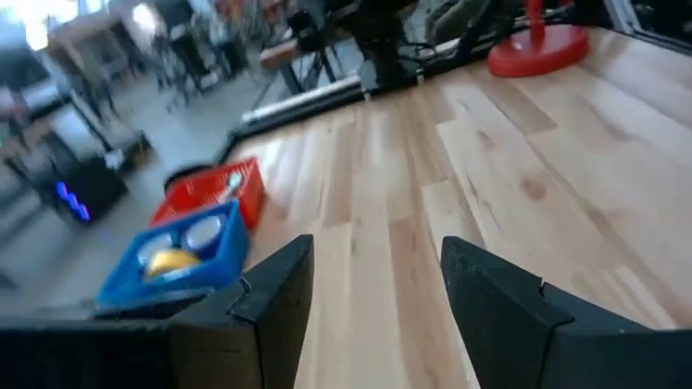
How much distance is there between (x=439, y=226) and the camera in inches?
14.27

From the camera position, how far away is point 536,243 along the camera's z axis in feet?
0.998

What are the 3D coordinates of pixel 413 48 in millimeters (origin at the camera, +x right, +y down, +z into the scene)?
(130, -299, 697)

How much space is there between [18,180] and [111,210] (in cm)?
78.4

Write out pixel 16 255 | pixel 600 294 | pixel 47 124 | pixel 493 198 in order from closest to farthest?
1. pixel 600 294
2. pixel 493 198
3. pixel 16 255
4. pixel 47 124

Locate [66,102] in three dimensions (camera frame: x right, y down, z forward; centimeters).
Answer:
(-293.5, -99.6, 360.4)

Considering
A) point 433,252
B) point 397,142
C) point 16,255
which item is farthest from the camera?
point 16,255

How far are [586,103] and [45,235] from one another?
13.246 ft

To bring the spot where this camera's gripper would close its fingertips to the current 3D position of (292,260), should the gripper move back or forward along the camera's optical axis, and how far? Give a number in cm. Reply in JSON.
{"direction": "back", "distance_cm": 2.4}

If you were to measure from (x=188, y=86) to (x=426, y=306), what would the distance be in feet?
15.514

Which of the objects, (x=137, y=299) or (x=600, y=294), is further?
(x=137, y=299)

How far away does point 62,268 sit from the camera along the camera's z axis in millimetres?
2463

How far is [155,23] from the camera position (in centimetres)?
394.3

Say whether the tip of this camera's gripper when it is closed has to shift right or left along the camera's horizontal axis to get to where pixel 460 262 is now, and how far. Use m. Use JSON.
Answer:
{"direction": "right", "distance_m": 0.019}

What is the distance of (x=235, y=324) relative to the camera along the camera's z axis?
0.186 ft

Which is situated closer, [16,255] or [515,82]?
[515,82]

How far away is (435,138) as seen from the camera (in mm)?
504

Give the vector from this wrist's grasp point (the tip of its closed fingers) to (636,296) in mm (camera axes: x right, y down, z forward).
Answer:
(190, 50, 131)

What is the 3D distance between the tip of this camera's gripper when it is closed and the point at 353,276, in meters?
0.246

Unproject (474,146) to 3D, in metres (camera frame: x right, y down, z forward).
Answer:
(0.163, -0.067, 0.455)

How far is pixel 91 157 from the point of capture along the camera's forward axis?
10.378ft

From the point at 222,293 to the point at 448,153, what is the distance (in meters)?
0.429

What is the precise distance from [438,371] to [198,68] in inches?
185.08

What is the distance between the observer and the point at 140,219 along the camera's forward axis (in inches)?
105.15

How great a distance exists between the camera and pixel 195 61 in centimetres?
416.9

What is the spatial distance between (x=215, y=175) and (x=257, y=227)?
12.6 centimetres

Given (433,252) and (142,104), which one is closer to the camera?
(433,252)
